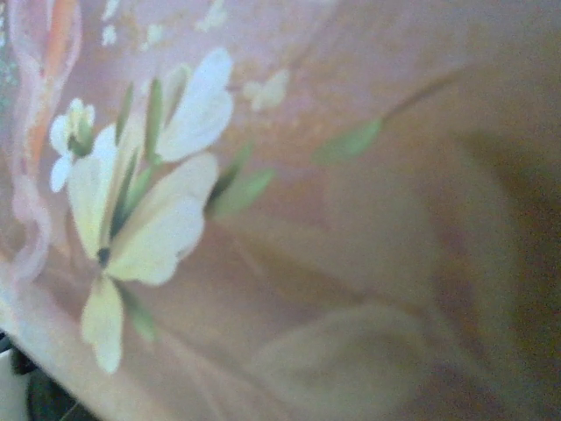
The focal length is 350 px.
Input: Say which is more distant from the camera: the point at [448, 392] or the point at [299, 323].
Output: The point at [299, 323].
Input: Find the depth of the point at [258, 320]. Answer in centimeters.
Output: 9.4 cm.
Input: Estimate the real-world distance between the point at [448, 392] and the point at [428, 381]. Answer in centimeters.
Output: 0.4 cm.
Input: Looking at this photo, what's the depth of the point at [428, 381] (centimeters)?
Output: 7.0 cm.
